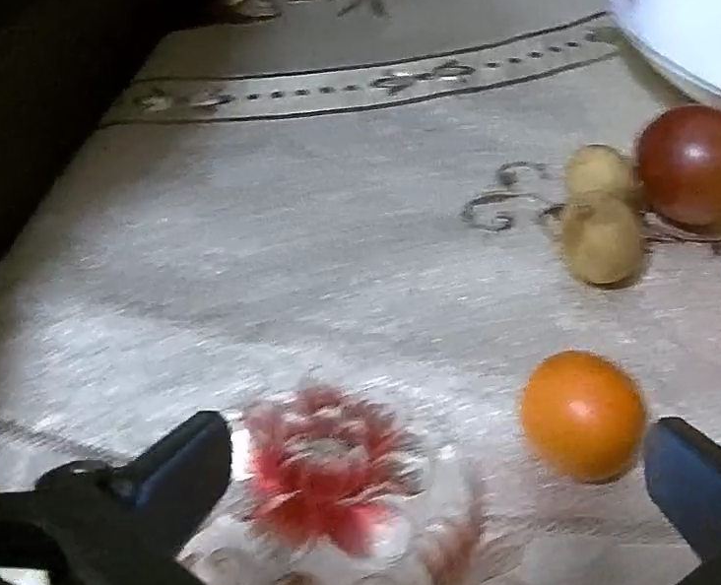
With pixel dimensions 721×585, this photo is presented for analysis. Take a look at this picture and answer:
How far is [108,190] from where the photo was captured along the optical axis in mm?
265

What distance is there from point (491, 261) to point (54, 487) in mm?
166

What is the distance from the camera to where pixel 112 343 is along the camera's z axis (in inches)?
8.60

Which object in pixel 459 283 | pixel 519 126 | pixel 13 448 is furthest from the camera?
pixel 519 126

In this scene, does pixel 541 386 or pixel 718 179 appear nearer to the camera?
pixel 541 386

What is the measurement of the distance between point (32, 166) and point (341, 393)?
0.15 meters

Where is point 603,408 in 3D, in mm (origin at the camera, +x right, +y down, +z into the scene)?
(57, 28, 166)

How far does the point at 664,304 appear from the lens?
0.701 ft

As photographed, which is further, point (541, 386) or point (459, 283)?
point (459, 283)

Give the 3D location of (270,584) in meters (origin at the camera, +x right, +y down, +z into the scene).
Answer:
(-0.023, 0.071, 0.169)

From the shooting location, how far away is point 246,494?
185mm

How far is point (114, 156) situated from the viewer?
278 mm

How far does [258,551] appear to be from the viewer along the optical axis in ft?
0.57

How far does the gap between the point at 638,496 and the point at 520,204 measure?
111mm

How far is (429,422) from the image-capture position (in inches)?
7.69

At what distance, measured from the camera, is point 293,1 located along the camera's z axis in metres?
0.35

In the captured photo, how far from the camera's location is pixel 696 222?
0.22 metres

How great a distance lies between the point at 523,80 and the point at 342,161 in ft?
0.29

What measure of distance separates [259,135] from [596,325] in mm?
148

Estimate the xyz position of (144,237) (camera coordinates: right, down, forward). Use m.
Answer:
(-0.076, -0.018, 0.248)

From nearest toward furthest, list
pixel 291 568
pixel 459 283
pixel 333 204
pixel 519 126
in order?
1. pixel 291 568
2. pixel 459 283
3. pixel 333 204
4. pixel 519 126

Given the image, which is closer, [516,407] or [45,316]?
[516,407]

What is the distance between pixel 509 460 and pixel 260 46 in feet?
0.74
